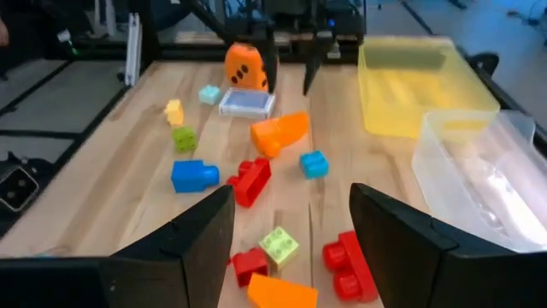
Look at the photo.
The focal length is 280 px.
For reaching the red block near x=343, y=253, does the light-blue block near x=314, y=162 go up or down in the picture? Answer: down
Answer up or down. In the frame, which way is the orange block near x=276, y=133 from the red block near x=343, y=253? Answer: up
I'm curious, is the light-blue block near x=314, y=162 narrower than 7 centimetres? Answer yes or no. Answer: yes
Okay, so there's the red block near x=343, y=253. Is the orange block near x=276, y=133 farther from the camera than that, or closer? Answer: farther
